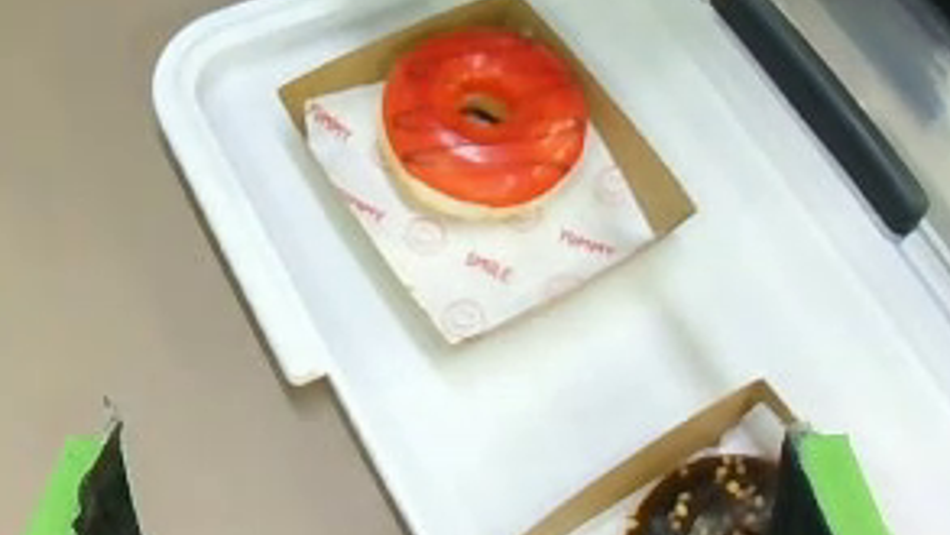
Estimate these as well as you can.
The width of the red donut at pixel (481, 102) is 8.9 centimeters.
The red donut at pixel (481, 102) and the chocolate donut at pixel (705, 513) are 19.8 centimeters apart.
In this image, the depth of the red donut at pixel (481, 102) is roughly 50.8 centimeters.
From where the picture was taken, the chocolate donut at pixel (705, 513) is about 41.5 centimeters away.
